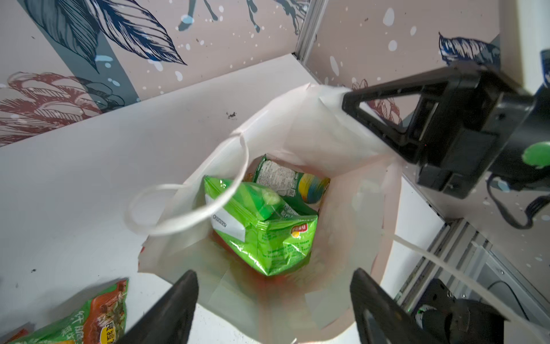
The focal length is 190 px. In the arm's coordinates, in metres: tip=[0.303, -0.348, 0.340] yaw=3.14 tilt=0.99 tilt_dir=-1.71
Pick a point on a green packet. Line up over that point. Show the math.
Green packet: at (264, 231)
Going straight down, the gripper lands at: (236, 283)
Gap right in the picture ≈ 0.013 m
Gap up in the picture ≈ 0.043 m
Picture right, in the arm's axes = (cos(yaw), sin(yaw)) = (cos(3.14), sin(3.14)) = (-1.000, 0.002)
Picture up, in the arm's axes = (-sin(yaw), cos(yaw)) = (-0.002, -1.000)
Move = gap right × picture right + gap up × picture up = 0.013 × (-1.000, 0.002) + 0.043 × (-0.002, -1.000) = (-0.013, -0.043) m
Goal = tip + move = (0.303, -0.348) + (-0.013, -0.043) = (0.290, -0.391) m
Length of the move = √((-0.013)² + (-0.043)²) = 0.045 m
Lined up before the move (within 0.02 m)? 0.045 ≥ 0.02, so no
